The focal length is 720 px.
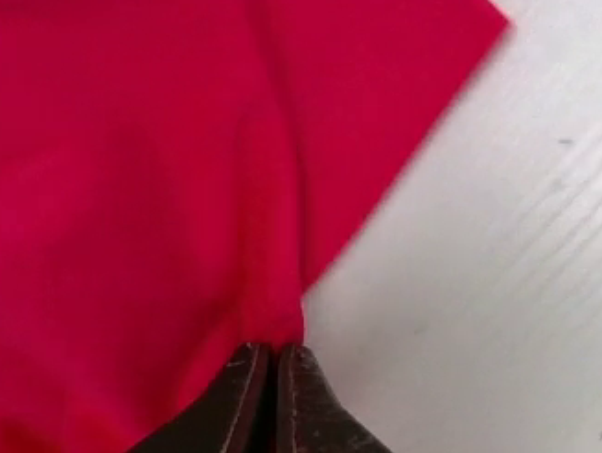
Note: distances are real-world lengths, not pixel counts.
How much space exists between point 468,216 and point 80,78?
0.288ft

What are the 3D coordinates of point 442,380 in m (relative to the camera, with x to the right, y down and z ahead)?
(0.034, 0.037, 0.169)

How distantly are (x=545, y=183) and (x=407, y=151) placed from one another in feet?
0.100

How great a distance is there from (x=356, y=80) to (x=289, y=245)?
37mm

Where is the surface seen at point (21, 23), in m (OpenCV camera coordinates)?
(-0.058, -0.042, 0.151)

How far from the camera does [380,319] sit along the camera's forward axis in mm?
166

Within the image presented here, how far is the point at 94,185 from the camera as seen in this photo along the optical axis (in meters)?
0.156

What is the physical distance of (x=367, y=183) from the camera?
0.156 metres

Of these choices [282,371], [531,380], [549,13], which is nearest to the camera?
[282,371]

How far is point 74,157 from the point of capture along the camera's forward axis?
0.155 meters

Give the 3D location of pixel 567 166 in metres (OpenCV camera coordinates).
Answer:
(0.057, -0.013, 0.154)

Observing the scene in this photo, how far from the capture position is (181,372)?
0.549 ft

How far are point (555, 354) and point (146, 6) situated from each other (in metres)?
0.118

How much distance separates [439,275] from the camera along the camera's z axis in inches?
6.39

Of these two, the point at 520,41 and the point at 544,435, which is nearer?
the point at 520,41

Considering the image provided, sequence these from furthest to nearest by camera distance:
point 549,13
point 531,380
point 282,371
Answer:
point 531,380 → point 549,13 → point 282,371

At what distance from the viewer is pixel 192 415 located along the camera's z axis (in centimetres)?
10.0

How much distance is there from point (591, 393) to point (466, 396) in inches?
1.15

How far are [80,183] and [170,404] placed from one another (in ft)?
0.182

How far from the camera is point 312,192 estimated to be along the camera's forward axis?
0.511 feet

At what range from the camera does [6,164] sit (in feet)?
0.517

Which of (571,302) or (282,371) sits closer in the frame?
(282,371)
